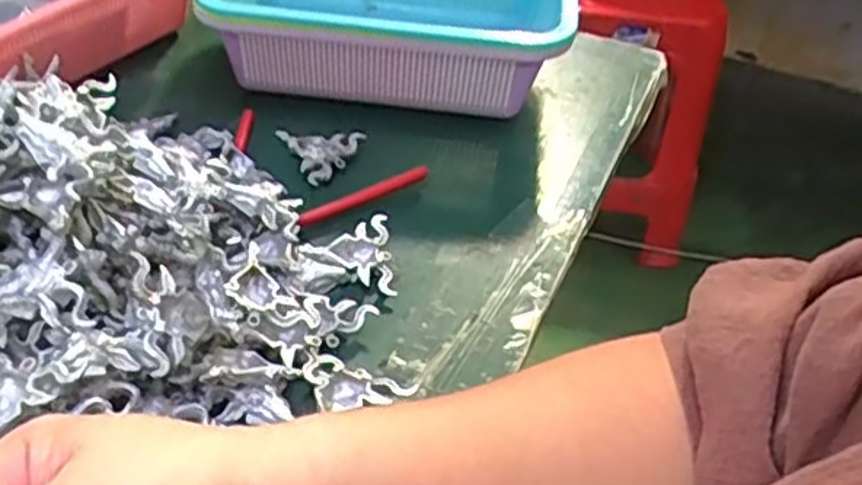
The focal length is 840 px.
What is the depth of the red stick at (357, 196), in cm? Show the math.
Edge pixels: (297, 223), (428, 171)
True span: about 9.0 cm
Apparent span = sqrt((428 - 297)^2 + (223 - 171)^2) = 141 px
Depth = focal length * true span / apparent span = 840 * 9.0 / 141 = 53.6 cm
